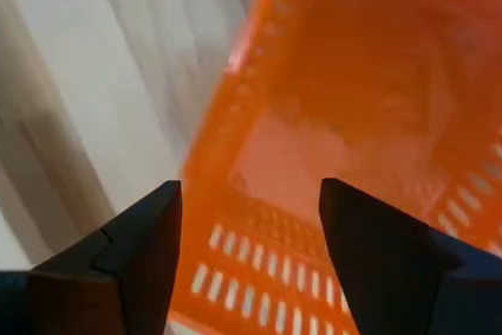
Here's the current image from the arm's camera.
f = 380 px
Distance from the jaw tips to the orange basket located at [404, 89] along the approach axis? 51 mm
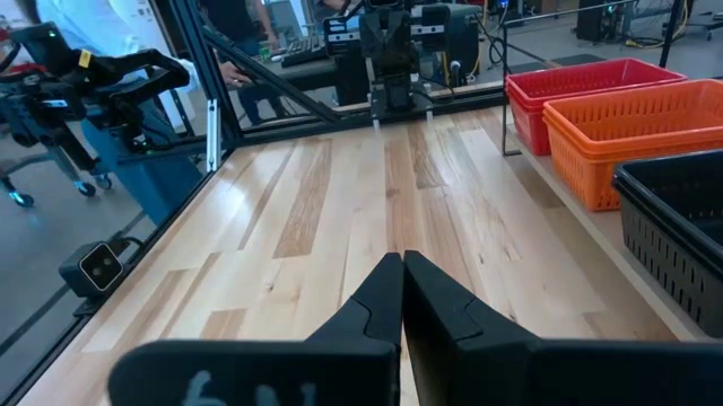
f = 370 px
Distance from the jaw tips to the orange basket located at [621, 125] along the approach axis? 272 mm
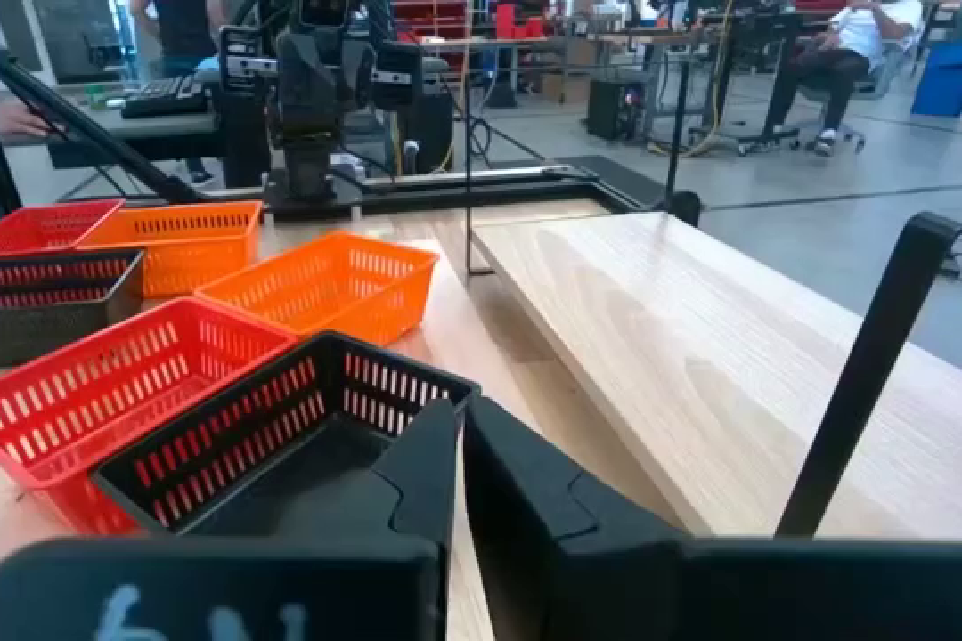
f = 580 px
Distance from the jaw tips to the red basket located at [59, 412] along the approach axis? 213 mm
